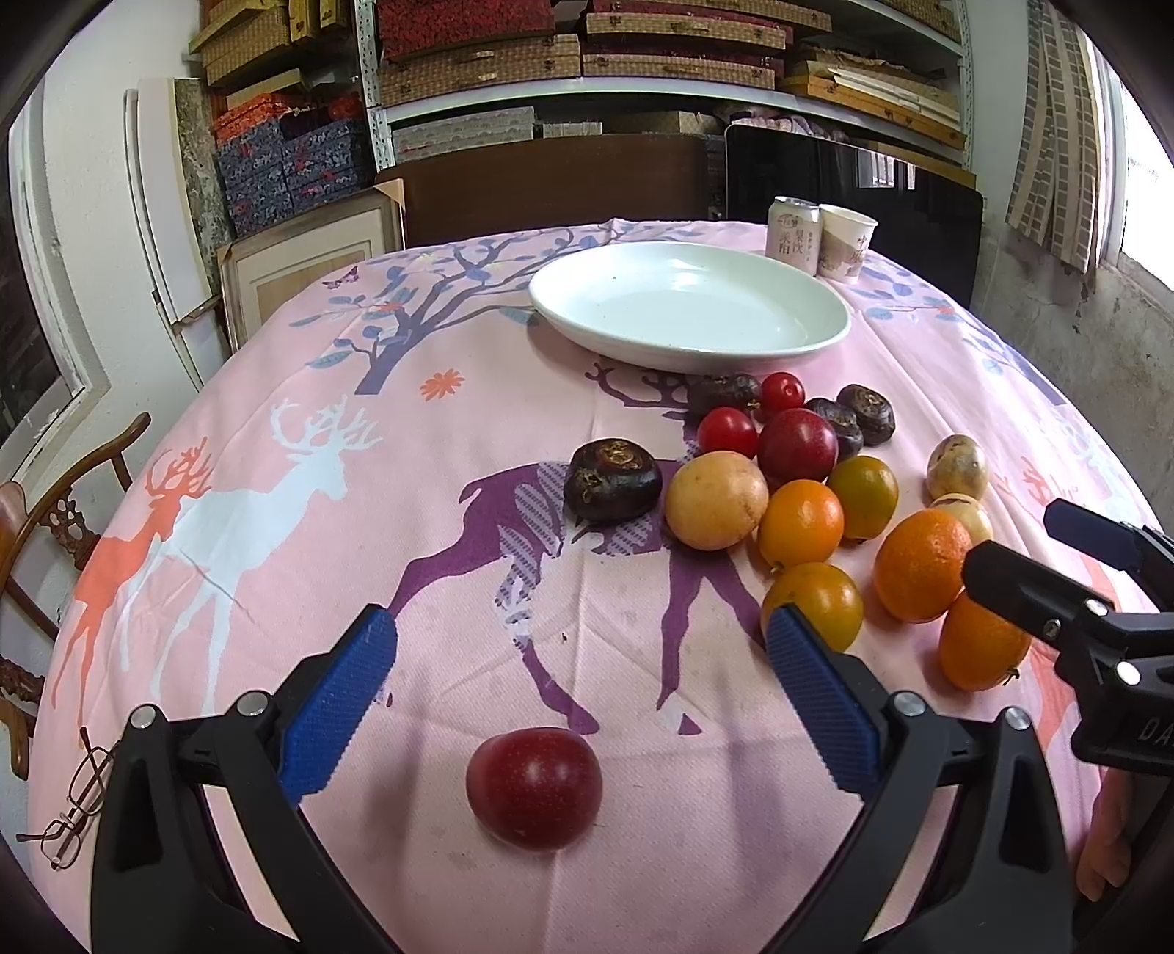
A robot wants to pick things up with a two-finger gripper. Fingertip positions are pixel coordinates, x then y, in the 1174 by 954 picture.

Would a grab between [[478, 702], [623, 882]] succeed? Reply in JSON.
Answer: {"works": true}

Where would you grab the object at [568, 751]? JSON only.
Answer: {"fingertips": [[484, 862], [600, 717]]}

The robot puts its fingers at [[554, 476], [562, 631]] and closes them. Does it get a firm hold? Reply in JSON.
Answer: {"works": false, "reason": "slips"}

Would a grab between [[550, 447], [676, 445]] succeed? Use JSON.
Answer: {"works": false, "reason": "slips"}

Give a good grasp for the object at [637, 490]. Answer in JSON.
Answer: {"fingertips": [[544, 488], [683, 487]]}

